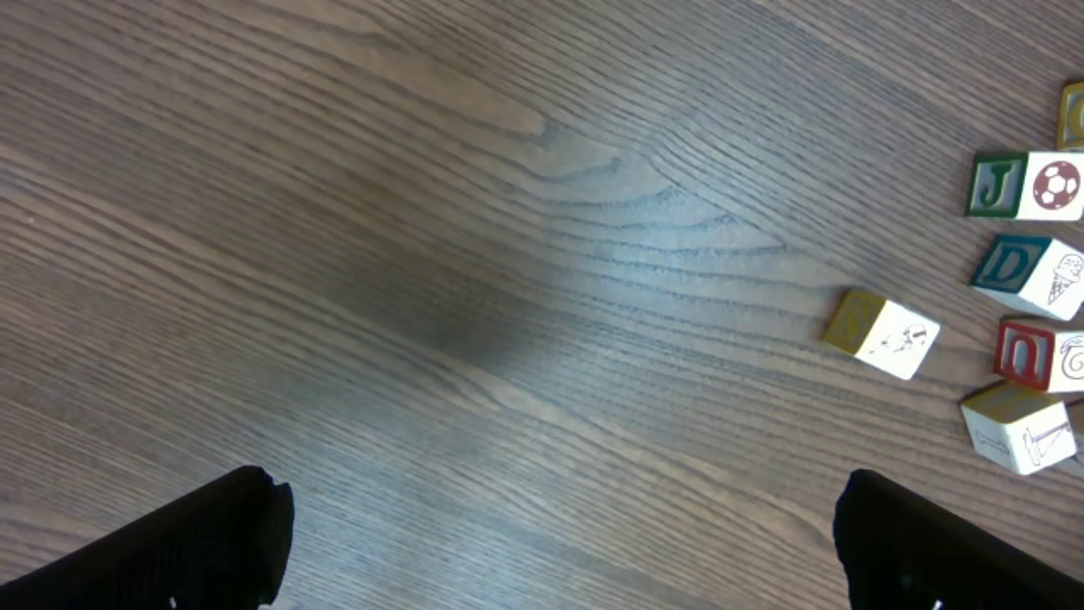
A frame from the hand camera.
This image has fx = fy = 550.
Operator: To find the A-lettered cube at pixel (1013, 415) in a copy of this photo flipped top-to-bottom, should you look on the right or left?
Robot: right
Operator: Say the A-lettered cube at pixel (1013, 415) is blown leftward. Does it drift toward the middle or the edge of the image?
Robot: the middle
